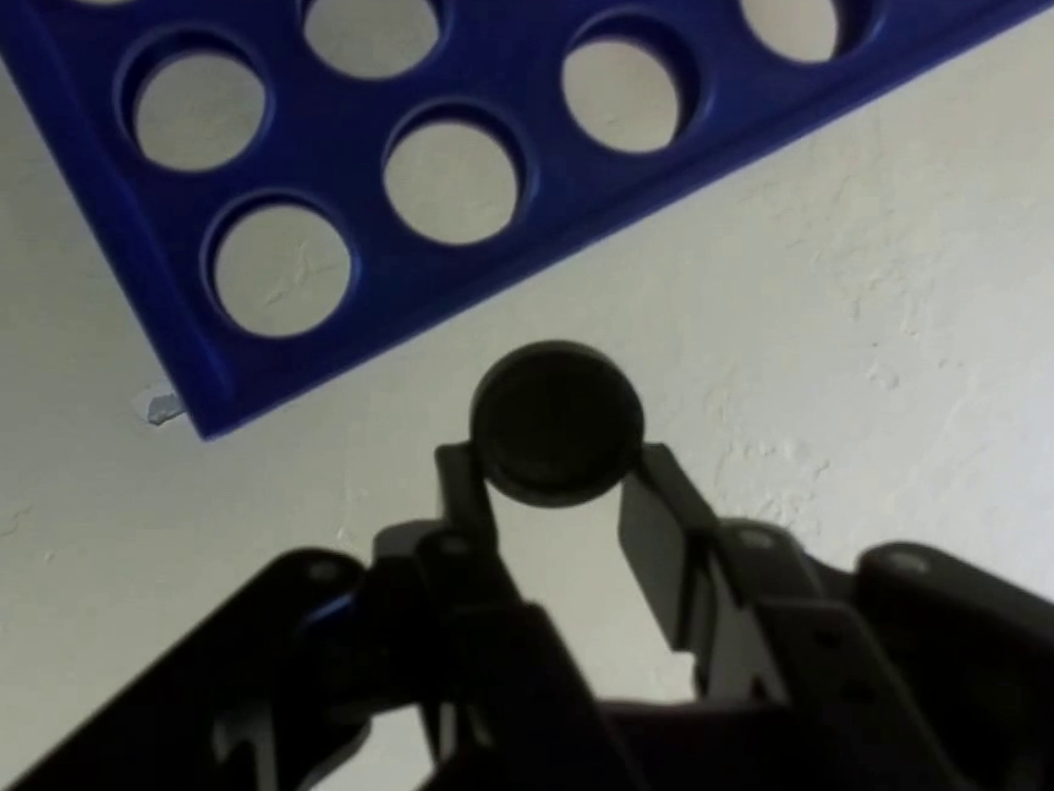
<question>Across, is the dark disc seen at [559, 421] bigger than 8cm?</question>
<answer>no</answer>
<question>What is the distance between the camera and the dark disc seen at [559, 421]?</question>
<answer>16.9cm</answer>
